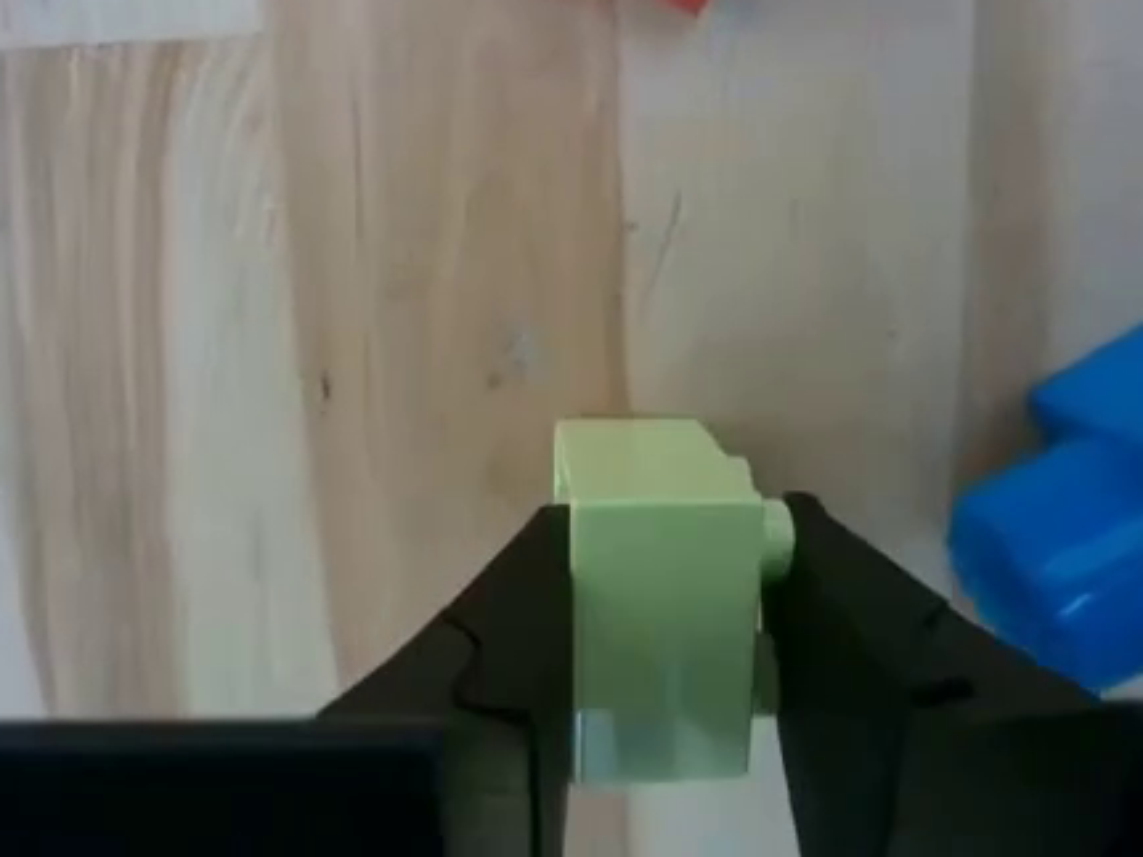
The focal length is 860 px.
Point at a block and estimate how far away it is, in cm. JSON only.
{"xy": [656, 598], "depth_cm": 8.7}
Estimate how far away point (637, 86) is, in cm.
10.5
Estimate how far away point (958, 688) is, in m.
0.061
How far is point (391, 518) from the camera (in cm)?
11.8
